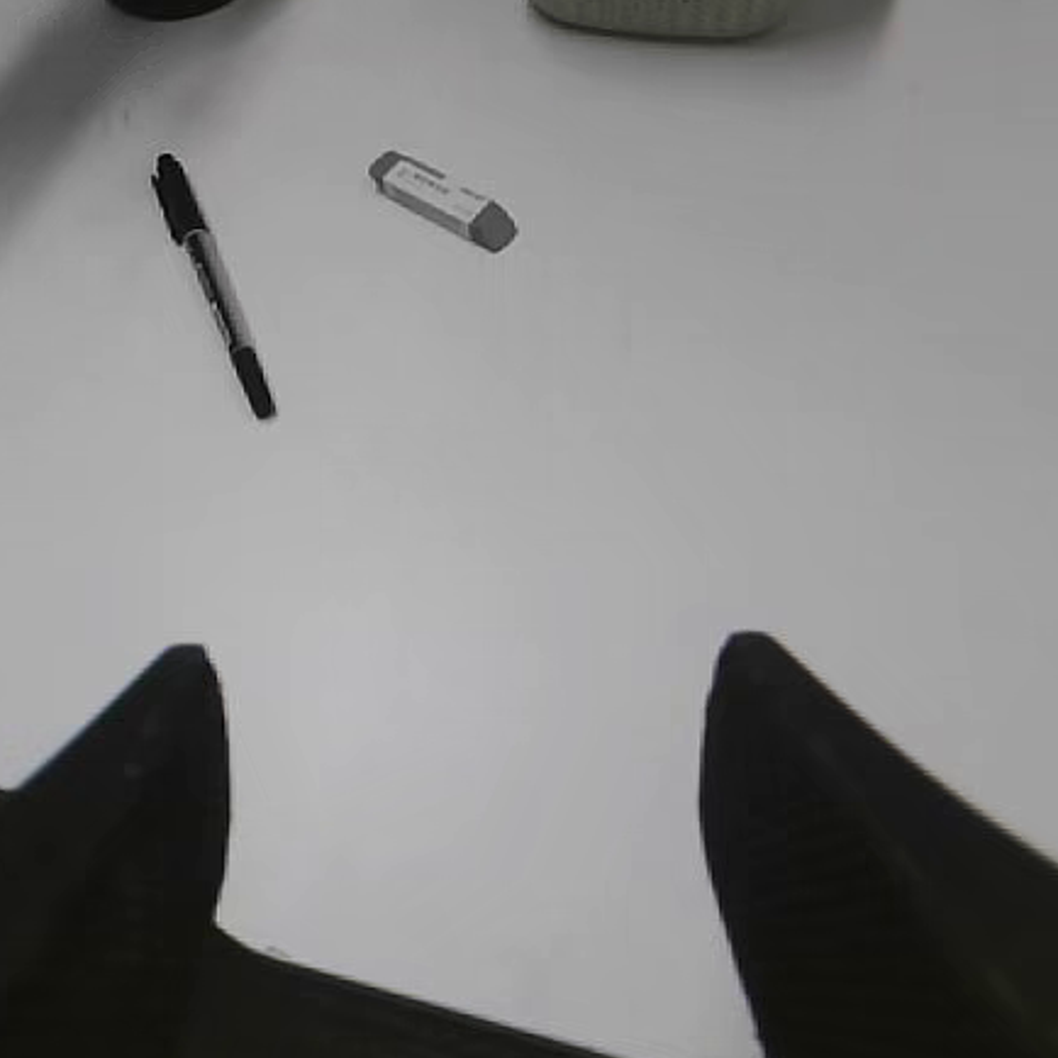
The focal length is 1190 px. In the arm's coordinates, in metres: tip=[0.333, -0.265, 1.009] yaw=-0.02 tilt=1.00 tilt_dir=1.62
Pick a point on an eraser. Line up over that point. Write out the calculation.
Eraser: at (403, 176)
Spot straight below the gripper: (557, 1052)
Gap right in the image ≈ -0.042 m
Gap up in the image ≈ 0.313 m
Image right, in the arm's axes = (cos(yaw), sin(yaw)) = (cos(-0.02), sin(-0.02)) = (1.000, -0.020)
Image up, in the arm's axes = (-sin(yaw), cos(yaw)) = (0.020, 1.000)
Move = gap right * image right + gap up * image up = -0.042 * (1.000, -0.020) + 0.313 * (0.020, 1.000) = (-0.036, 0.314) m
New position = tip + move = (0.333, -0.265) + (-0.036, 0.314) = (0.297, 0.049) m
Distance to move = sqrt((-0.036)^2 + 0.314^2) = 0.316 m
Lined up already (within 0.02 m)? 0.316 >= 0.02, so no
